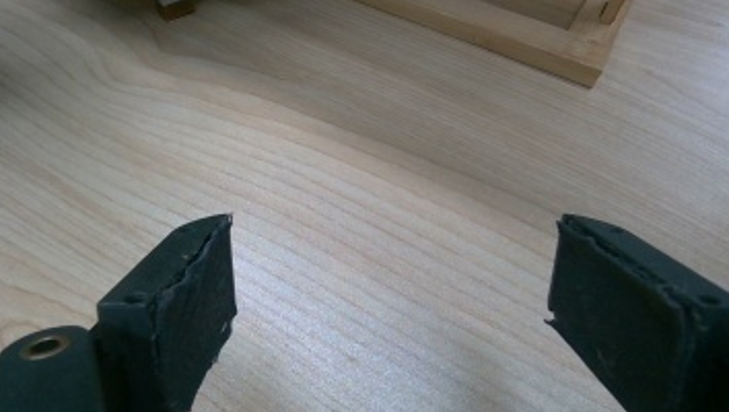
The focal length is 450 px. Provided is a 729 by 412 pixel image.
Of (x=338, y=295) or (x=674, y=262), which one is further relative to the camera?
(x=338, y=295)

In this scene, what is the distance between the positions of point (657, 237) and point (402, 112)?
0.101 m

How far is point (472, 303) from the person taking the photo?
136 mm

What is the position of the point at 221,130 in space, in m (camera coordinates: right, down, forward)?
(-0.055, -0.029, 0.172)

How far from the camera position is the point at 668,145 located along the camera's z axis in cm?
17.6

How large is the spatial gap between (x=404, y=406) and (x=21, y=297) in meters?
0.117

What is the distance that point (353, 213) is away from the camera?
0.501 feet

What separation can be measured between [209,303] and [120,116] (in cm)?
12.9

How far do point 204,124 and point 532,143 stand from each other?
0.127 metres

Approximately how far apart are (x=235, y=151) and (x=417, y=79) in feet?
0.270

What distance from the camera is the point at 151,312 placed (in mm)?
62

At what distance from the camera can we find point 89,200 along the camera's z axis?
5.95 inches

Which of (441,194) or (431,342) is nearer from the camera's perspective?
(431,342)

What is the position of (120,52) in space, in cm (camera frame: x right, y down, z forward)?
(-10.9, -6.8, 19.6)

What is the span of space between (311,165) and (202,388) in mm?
82

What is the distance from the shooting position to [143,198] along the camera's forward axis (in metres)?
0.153

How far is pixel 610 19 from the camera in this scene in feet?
0.663

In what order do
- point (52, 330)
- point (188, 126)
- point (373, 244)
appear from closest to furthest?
1. point (52, 330)
2. point (373, 244)
3. point (188, 126)

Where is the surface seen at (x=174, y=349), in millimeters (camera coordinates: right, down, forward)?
(-29, 22, 67)

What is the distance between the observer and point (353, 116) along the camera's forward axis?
17.9cm

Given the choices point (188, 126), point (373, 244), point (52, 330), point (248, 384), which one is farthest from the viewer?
point (188, 126)

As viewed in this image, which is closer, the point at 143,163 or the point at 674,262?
the point at 674,262

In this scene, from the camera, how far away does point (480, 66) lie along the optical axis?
0.652ft
